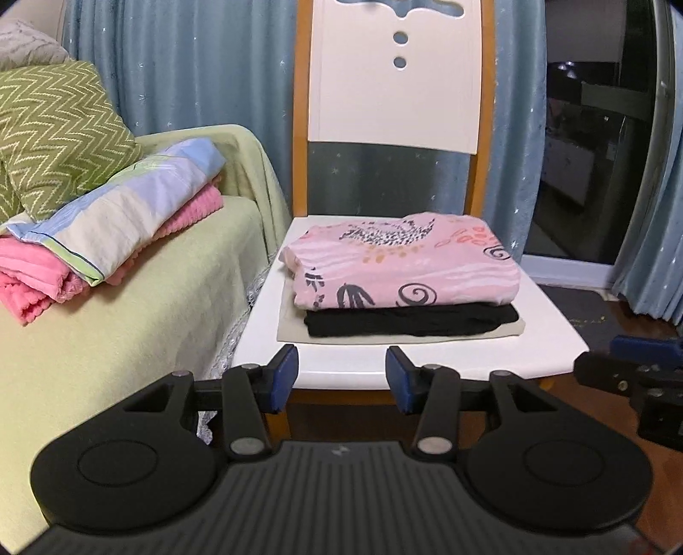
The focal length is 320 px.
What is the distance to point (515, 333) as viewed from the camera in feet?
1.129

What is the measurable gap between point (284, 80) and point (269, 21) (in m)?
0.190

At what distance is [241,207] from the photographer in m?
0.596

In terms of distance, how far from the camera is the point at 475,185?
59.8 cm

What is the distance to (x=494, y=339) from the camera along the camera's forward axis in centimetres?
34.3

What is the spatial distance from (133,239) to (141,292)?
0.233ft

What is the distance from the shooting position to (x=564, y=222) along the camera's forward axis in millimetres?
1060

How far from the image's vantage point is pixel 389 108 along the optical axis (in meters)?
0.523

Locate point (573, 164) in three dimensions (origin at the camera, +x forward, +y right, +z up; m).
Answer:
(0.923, 0.900, 0.469)

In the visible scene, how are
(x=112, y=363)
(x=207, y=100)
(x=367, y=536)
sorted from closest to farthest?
(x=367, y=536), (x=112, y=363), (x=207, y=100)

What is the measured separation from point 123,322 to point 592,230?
1576 millimetres

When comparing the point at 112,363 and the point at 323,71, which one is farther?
the point at 323,71

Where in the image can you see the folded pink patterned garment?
(406, 267)

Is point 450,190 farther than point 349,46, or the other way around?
point 450,190

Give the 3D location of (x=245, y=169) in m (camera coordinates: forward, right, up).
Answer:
(0.620, -0.201, 0.245)

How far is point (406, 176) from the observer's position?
791 mm

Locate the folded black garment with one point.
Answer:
(410, 322)

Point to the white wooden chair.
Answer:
(551, 337)

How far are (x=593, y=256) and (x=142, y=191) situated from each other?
1.628 meters

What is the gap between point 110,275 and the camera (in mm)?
304
